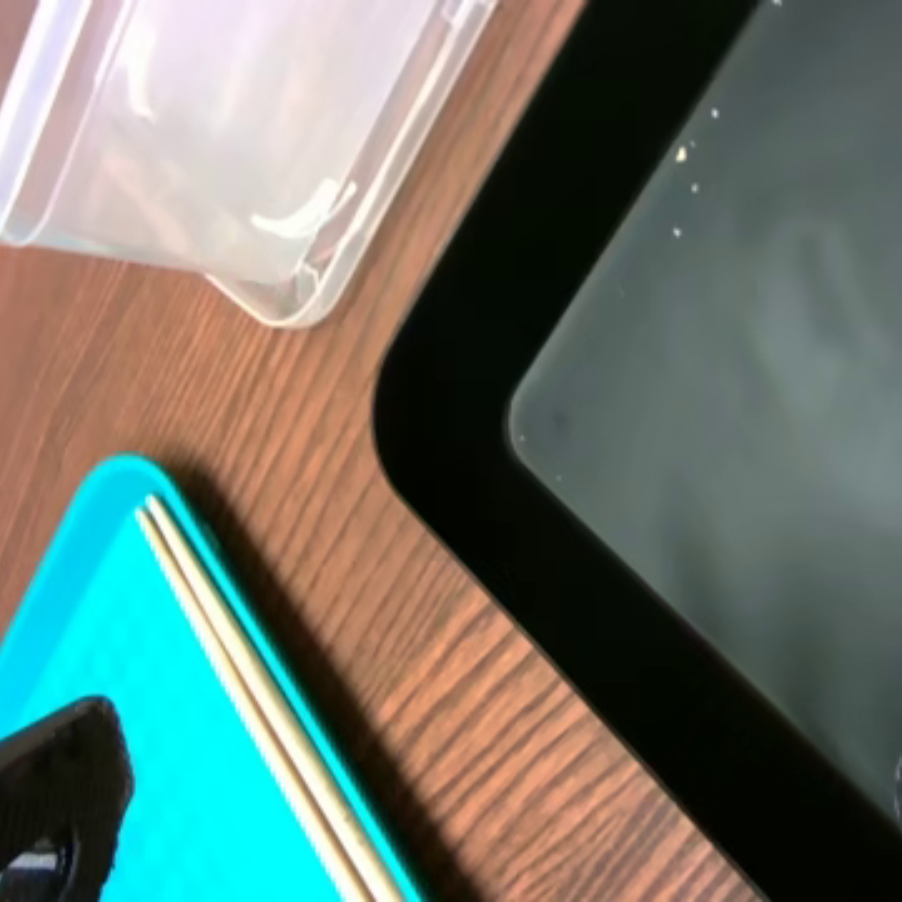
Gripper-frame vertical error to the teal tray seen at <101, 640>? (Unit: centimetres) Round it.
Down by 14 centimetres

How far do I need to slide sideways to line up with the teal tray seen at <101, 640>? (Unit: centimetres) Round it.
Left by 17 centimetres

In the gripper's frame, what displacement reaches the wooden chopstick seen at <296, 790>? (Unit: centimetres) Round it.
Left by 7 centimetres / down by 13 centimetres / forward by 11 centimetres

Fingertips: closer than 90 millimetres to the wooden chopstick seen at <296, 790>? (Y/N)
N

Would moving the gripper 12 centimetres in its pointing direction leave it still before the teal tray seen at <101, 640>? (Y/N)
Y

